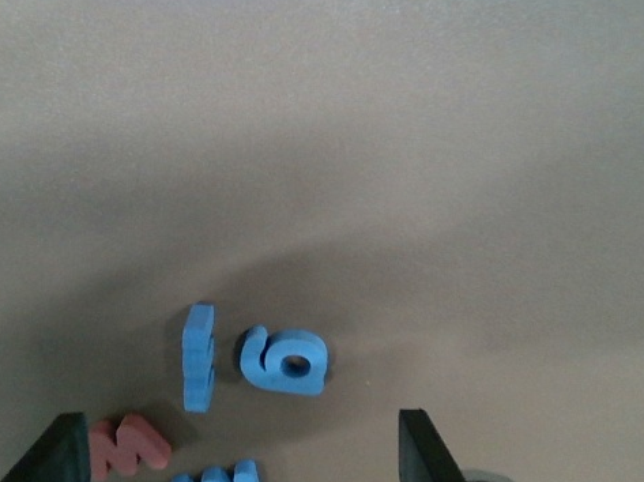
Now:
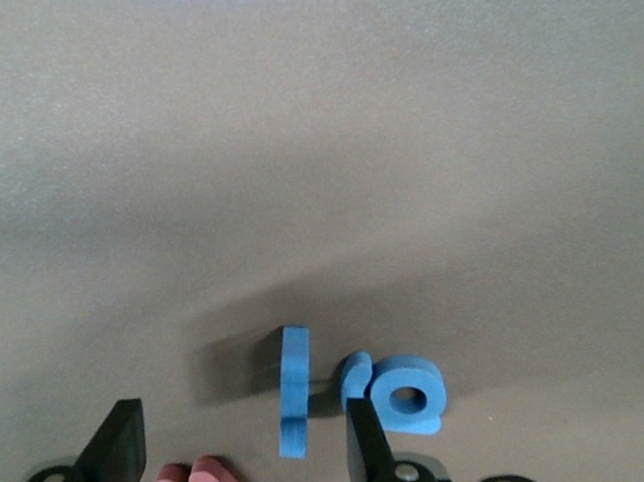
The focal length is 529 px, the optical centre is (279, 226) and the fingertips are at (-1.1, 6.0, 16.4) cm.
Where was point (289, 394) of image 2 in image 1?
[191, 359]
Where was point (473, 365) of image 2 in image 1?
[357, 337]
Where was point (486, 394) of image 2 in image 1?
[365, 361]
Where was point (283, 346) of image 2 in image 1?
[188, 320]
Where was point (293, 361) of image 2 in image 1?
[196, 332]
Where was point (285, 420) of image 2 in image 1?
[187, 380]
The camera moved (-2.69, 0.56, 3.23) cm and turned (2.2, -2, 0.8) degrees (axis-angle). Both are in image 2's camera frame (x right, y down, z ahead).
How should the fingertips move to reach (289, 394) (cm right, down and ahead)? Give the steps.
In image 1: (191, 359)
Lens distortion: small
With the camera's turn undone = (191, 359) rotated by (-2.2, 2, -0.8) degrees = (211, 381)
Parallax in x = 211 - 289 = -78 px
Pixels from centre = 211 - 279 = -68 px
Depth = (focal length * move right - pixels from centre * move ahead) / parallax = (529 * (-2.69) - (-68) * 3.23) / (-78) = (-1423.01 - (-219.64)) / (-78) = -1203.37 / (-78) = 15.4 cm
Right of the camera = (x - centre x) * depth / focal length = (289 - 279) * 15.4 / 529 = 0.3 cm
Down from the camera = (y - centre y) * depth / focal length = (394 - 226) * 15.4 / 529 = 4.9 cm
Offset = (right, down, depth) - fingertips = (0.3, 4.9, 15.4) - (-1.1, 6.0, 16.4) = (1.4, -1.1, -1.0) cm
Between the fingers? maybe
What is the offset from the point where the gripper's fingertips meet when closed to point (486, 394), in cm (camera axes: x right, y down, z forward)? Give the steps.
In image 1: (365, 361)
Lens distortion: small
With the camera's turn undone = (365, 361) rotated by (-2.2, 2, -0.8) degrees = (387, 382)
Parallax in x = 387 - 486 = -99 px
Pixels from centre = 387 - 279 = 108 px
Depth = (focal length * move right - pixels from centre * move ahead) / parallax = (529 * (-2.69) - 108 * 3.23) / (-99) = (-1423.01 - 348.84) / (-99) = -1771.85 / (-99) = 17.9 cm
Right of the camera = (x - centre x) * depth / focal length = (486 - 279) * 17.9 / 529 = 7.0 cm
Down from the camera = (y - centre y) * depth / focal length = (394 - 226) * 17.9 / 529 = 5.7 cm
Offset = (right, down, depth) - fingertips = (7.0, 5.7, 17.9) - (-1.1, 6.0, 16.4) = (8.1, -0.3, 1.5) cm
Between the fingers? no
